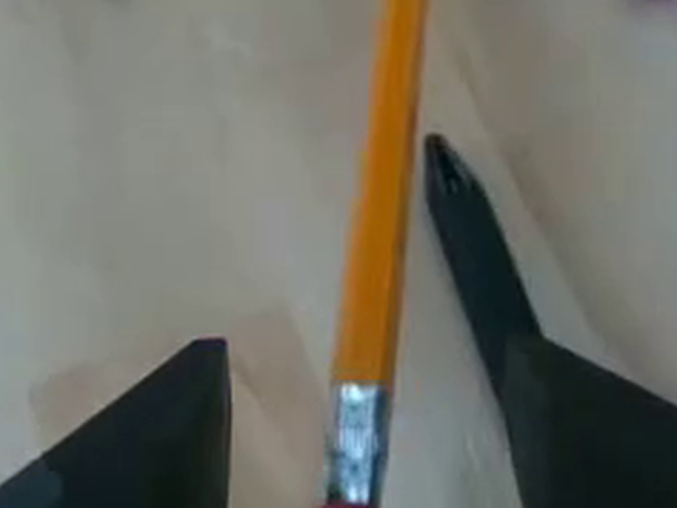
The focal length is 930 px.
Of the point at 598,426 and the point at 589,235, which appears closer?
the point at 598,426

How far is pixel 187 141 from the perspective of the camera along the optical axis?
16.4 centimetres

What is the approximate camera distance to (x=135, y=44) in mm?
173

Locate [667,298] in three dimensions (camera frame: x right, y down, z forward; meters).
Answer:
(0.053, 0.007, 0.153)

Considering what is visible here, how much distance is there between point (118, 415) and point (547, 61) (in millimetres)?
117

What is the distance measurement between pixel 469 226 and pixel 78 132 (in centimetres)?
7.2

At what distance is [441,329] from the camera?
0.492 feet

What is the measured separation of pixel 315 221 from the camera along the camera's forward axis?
0.157 metres

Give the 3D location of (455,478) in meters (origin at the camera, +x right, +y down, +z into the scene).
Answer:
(0.017, 0.033, 0.141)

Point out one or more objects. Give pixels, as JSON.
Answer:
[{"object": "pencil", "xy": [384, 149]}]

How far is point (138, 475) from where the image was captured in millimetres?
71

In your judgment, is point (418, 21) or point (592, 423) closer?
point (592, 423)

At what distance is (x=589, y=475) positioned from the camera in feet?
0.275

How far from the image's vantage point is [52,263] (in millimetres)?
154

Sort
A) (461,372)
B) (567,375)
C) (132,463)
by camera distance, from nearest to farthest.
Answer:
(132,463), (567,375), (461,372)

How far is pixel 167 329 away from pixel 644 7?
108mm

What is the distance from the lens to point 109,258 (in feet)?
0.506

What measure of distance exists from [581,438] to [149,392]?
4.0 cm
